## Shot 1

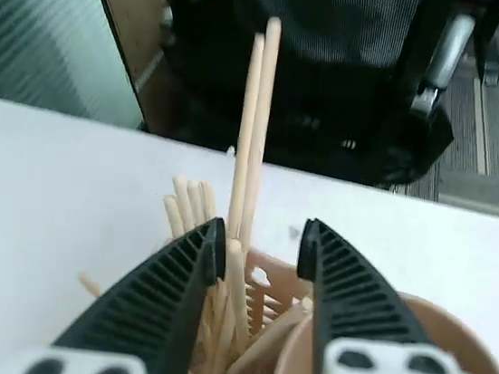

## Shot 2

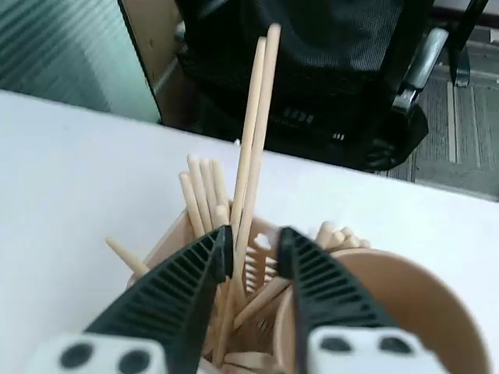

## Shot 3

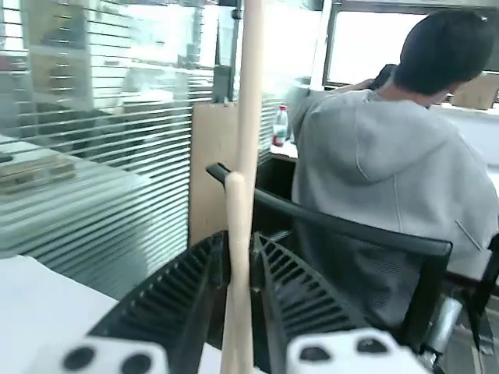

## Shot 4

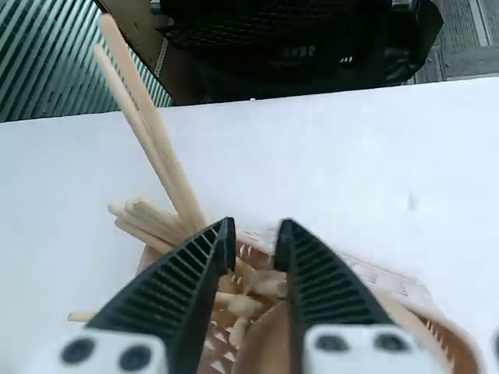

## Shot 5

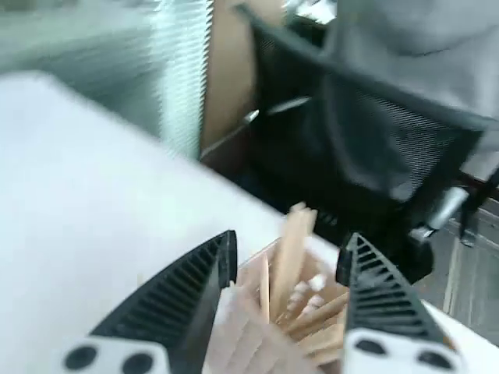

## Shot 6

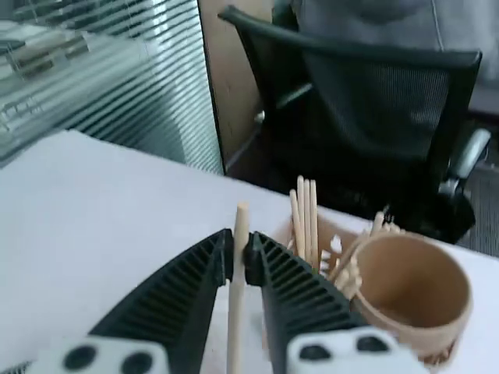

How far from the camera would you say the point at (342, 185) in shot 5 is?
30.7 inches

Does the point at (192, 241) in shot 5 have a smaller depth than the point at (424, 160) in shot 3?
yes

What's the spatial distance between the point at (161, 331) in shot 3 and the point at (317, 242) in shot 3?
25.7 inches

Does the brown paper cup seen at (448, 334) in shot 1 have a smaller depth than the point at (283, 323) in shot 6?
no

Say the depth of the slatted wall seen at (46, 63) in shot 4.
32.8 inches

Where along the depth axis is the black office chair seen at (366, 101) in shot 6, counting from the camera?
27.3 inches

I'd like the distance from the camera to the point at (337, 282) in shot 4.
4.0 inches

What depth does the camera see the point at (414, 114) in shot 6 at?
25.3 inches

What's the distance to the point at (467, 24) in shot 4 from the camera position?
48.7 inches

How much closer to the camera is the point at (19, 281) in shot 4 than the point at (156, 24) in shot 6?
21.6 inches

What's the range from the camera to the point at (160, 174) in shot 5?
20.4 inches

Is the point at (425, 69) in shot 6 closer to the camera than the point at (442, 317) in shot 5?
no

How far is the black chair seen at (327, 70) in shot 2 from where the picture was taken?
25.2 inches

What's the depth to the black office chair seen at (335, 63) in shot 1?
25.1 inches

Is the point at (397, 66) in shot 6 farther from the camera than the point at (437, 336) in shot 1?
yes

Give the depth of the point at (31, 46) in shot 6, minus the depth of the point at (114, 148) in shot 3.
-7.6 inches

